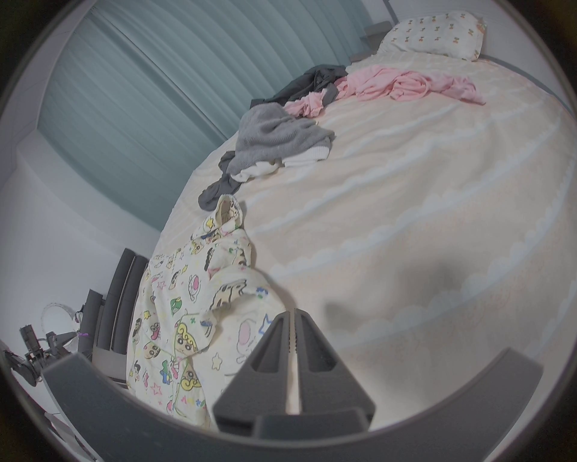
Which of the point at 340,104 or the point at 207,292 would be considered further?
the point at 340,104

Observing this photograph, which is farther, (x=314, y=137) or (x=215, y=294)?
(x=314, y=137)

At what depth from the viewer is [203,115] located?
1013mm

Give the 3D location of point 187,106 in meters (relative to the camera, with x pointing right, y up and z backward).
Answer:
(-0.826, 1.028, -0.925)

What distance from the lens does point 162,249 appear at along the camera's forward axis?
0.528m

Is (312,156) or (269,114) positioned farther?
(269,114)

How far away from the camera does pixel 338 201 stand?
17.2cm

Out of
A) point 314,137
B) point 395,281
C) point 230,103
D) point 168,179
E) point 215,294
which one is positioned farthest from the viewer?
point 168,179

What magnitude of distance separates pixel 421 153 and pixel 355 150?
9.2 cm

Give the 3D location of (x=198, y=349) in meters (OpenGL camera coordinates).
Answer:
(-0.116, -0.153, -0.154)

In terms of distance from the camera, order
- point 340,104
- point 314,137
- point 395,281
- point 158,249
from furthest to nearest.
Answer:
point 158,249 > point 340,104 > point 314,137 > point 395,281

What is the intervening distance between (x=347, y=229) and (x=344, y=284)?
0.180ft

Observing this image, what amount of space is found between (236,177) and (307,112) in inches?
9.84

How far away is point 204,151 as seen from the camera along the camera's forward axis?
49.66 inches

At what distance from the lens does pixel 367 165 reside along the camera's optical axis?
173 mm

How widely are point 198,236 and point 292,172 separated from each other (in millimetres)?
219

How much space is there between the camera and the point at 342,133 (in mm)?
247

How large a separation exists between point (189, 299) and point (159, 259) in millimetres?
291

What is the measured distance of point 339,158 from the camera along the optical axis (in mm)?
210

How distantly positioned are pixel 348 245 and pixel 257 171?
0.229 meters

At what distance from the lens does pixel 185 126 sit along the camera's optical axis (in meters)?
1.045

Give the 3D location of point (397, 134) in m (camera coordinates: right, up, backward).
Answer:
(0.155, 0.137, -0.171)

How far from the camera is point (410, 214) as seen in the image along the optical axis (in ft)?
0.388
